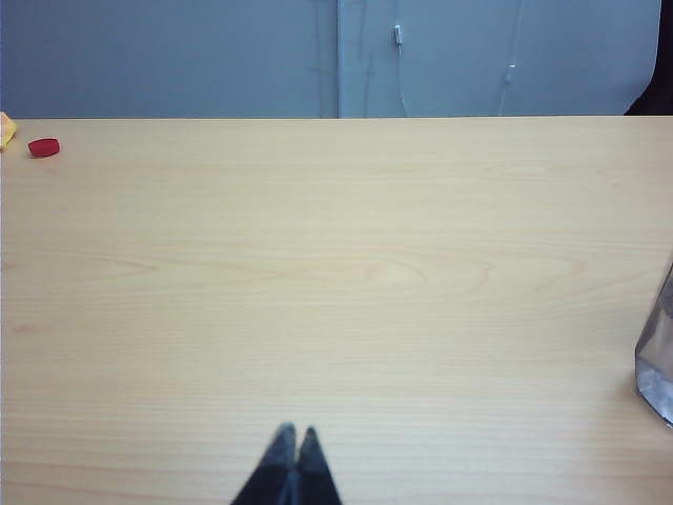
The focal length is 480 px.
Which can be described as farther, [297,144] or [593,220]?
[297,144]

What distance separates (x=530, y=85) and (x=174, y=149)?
5.061 feet

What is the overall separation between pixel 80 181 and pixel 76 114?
5.270 feet

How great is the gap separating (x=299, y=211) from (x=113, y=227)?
0.168m

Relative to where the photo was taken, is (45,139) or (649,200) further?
(45,139)

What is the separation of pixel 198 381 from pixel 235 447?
2.11 inches

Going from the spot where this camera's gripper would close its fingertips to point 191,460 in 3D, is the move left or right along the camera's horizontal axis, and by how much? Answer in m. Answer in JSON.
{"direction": "left", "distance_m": 0.067}

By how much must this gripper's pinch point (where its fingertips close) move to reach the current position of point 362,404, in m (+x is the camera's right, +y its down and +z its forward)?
(0.019, 0.046, 0.172)

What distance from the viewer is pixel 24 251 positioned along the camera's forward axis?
1.318 feet

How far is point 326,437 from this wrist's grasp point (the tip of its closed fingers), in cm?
16.5

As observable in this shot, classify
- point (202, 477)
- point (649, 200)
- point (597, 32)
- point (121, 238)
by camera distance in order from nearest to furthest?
1. point (202, 477)
2. point (121, 238)
3. point (649, 200)
4. point (597, 32)

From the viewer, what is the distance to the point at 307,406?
0.265 metres

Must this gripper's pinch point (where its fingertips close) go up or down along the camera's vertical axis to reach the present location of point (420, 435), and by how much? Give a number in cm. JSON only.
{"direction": "down", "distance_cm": 5.7}

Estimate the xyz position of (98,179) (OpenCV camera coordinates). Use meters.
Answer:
(-0.268, -0.081, 0.521)

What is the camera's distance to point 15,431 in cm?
25.4

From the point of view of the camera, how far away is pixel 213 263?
384 mm

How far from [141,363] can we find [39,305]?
4.31 inches

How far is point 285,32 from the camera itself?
168.9cm

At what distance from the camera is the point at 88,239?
41.7cm

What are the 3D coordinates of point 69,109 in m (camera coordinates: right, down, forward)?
(-1.060, -0.554, 1.847)

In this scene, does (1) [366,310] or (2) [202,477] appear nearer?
(2) [202,477]

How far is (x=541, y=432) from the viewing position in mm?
250

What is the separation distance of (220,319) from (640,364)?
0.847 feet

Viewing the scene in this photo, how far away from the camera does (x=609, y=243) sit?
0.402m

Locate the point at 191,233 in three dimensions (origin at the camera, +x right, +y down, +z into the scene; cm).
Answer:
(-13.6, -1.8, 42.3)

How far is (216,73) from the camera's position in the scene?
1762 millimetres

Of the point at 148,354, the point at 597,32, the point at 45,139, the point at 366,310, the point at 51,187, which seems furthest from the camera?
the point at 597,32
